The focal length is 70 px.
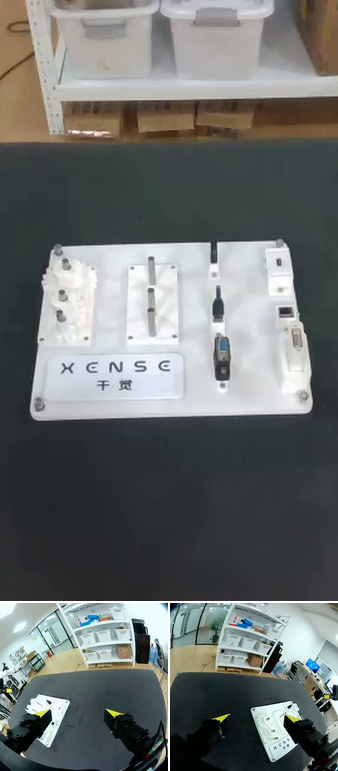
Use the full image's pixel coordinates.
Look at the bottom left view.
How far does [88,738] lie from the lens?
216 millimetres

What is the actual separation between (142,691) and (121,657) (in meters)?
1.317

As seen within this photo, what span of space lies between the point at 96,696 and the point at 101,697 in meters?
0.025

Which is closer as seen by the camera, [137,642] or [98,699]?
[98,699]

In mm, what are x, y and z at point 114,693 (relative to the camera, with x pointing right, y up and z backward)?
(132, -29, -303)

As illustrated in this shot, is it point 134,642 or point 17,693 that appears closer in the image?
point 134,642

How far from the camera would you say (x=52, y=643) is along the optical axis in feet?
10.145

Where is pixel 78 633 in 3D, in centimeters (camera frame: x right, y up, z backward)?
(-17.0, 201.4, -224.3)

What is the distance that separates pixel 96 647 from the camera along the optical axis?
146.3 centimetres

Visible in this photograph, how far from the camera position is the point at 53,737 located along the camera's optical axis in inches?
9.47

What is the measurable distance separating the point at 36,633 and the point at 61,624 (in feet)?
5.425

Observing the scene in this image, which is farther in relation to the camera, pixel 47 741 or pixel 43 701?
pixel 43 701

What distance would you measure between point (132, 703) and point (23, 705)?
76.4cm

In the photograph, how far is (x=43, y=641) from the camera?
303.8cm

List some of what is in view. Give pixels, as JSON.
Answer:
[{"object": "board", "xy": [57, 708]}]

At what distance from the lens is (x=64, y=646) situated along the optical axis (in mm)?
3179

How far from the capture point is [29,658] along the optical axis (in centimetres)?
249.2

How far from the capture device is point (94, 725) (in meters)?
0.244
